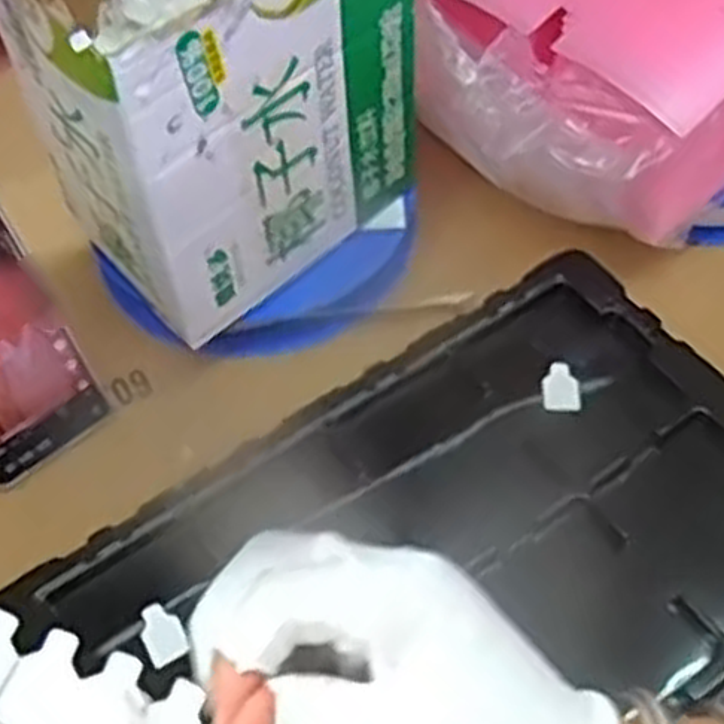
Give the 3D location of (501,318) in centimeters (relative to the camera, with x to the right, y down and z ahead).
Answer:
(7.5, -2.4, 59.1)

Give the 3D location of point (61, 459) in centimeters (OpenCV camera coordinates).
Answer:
(-16.6, 5.3, 60.3)

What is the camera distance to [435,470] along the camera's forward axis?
55.7 centimetres

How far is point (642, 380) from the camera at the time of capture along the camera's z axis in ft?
1.904

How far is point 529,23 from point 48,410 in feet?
1.117

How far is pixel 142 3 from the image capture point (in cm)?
59.0

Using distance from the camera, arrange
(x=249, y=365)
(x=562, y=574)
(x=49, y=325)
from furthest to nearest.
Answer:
(x=249, y=365)
(x=49, y=325)
(x=562, y=574)

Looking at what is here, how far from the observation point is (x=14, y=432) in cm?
59.4

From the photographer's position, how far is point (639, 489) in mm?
546

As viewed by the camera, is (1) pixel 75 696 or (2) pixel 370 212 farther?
(2) pixel 370 212

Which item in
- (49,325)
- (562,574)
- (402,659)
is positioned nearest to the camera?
(402,659)

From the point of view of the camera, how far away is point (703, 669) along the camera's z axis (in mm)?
489

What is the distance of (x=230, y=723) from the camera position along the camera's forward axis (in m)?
0.302

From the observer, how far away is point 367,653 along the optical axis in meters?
0.305

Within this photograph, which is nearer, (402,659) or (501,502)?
(402,659)

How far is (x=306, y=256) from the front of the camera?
63.3cm

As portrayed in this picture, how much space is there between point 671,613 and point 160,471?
0.281 meters

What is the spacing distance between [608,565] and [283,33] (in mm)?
299

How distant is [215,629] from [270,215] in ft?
1.020

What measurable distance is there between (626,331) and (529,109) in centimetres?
13.3

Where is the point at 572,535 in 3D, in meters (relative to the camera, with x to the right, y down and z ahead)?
(0.102, 0.084, 0.538)

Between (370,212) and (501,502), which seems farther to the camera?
(370,212)

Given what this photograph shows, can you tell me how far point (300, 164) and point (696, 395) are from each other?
24.1 centimetres
